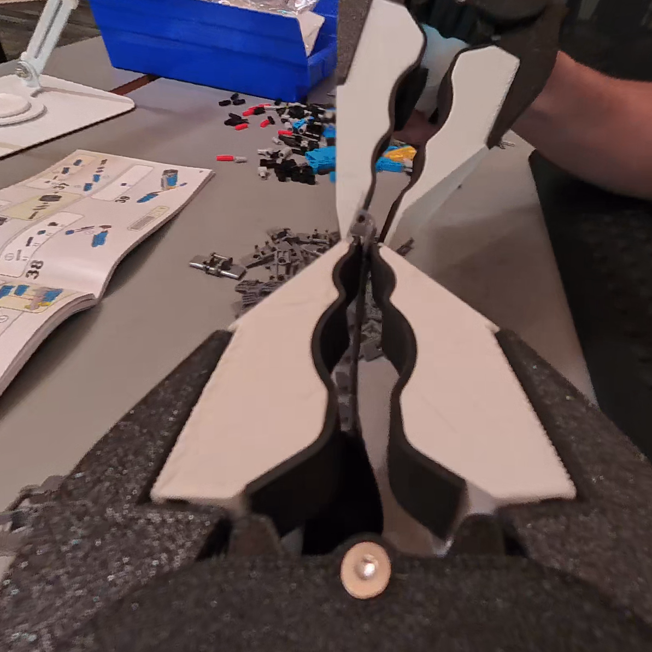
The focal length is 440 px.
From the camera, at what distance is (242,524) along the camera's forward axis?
0.064 meters

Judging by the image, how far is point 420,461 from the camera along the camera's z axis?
7.0 centimetres

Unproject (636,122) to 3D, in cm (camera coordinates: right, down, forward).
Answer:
(25.7, -16.9, 32.0)

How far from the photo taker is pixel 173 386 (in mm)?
86

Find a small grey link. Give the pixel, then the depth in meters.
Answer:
(362,219), 0.163 meters

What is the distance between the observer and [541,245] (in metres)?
0.367

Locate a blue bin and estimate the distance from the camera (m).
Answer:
(217, 43), 0.534 m

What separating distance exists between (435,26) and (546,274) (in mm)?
226

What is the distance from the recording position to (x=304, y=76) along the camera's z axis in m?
0.533

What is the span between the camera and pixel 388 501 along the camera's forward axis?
20.9cm

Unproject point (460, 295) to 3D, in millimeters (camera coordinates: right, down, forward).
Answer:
(102, -25, 313)

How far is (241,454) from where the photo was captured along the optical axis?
0.073 meters

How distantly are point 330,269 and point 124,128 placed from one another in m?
0.456

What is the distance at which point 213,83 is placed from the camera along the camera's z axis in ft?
1.897

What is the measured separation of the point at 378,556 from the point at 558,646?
0.068ft
